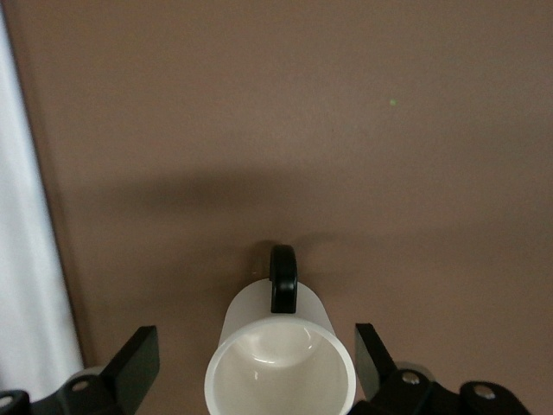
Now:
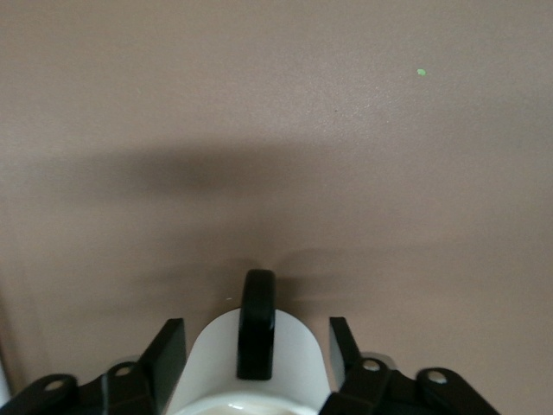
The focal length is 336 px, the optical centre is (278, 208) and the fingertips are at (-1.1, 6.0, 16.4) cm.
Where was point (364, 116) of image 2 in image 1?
[353, 133]
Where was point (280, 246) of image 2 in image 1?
[295, 230]
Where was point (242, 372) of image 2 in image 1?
[275, 307]
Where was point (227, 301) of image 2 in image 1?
[254, 274]
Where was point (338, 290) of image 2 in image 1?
[347, 263]
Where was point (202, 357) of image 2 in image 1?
[238, 313]
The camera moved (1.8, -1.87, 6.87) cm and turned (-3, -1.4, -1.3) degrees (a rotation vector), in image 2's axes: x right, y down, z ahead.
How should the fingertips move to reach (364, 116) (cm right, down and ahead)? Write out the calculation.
In image 1: (353, 133)
Lens distortion: small
With the camera's turn undone = (353, 133) rotated by (3, 1.4, 1.3) degrees = (365, 116)
Shift in x = 365 − 364 = 1 px, too small to triangulate
Depth by eye ≈ 19.6 cm
Right of the camera = (x − centre x) × depth / focal length = (364 − 278) × 19.6 / 336 = 5.0 cm
Down from the camera = (y − centre y) × depth / focal length = (116 − 208) × 19.6 / 336 = -5.4 cm
From the fingertips = (right, down, depth) − fingertips = (5.0, -5.4, 19.6) − (-1.1, 6.0, 16.4) = (6.1, -11.4, 3.2) cm
Would closing now pinch that exact spot? no
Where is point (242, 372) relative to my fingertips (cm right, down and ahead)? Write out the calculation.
In image 1: (275, 307)
Lens distortion: small
With the camera's turn undone = (275, 307) rotated by (3, 1.4, 1.3) degrees = (281, 288)
Shift in y = 288 − 372 = -84 px
Pixels from centre = 288 − 208 = 80 px
Depth = (focal length × move down − pixels from centre × move ahead) / shift = (336 × (-1.87) − 80 × 6.87) / (-84) = (-628.32 − 549.6) / (-84) = -1177.92 / (-84) = 14.0 cm
Right of the camera = (x − centre x) × depth / focal length = (242 − 278) × 14.0 / 336 = -1.5 cm
Down from the camera = (y − centre y) × depth / focal length = (372 − 208) × 14.0 / 336 = 6.8 cm
From the fingertips = (right, down, depth) − fingertips = (-1.5, 6.8, 14.0) − (-1.1, 6.0, 16.4) = (-0.4, 0.8, -2.4) cm
Would closing now pinch that exact spot? yes
